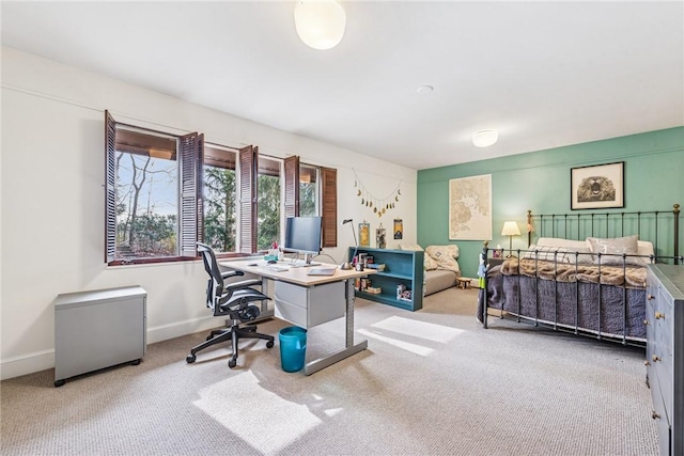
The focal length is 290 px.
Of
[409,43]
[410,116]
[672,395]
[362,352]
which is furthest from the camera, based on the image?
[410,116]

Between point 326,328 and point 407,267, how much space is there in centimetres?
167

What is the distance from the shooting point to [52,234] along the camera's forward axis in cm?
242

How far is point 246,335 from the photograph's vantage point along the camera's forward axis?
2746 mm

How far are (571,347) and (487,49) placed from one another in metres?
2.83

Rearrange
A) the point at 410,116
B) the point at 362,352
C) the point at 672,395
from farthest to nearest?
the point at 410,116 → the point at 362,352 → the point at 672,395

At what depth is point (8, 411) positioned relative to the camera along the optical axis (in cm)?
182

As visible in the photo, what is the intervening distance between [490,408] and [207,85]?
355cm

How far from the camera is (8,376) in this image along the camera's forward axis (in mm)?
2215

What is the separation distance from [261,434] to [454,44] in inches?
114

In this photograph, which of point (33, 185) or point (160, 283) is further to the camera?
point (160, 283)

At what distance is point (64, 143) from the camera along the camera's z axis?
2.48m

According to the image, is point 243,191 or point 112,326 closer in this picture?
point 112,326

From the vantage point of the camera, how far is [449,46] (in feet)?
7.15

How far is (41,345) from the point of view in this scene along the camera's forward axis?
2.37m

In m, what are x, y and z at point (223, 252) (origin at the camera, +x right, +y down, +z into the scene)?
(-1.46, 0.30, 3.57)

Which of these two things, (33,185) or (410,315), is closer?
(33,185)

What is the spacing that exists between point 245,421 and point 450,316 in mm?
2891

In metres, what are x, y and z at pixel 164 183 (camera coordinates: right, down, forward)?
(-1.95, -0.49, 3.17)

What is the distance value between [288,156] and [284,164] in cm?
15

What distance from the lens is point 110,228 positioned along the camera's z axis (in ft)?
8.54

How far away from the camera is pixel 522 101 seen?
3.10 meters

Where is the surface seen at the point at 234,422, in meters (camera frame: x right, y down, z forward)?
(-0.65, 1.17, 1.74)
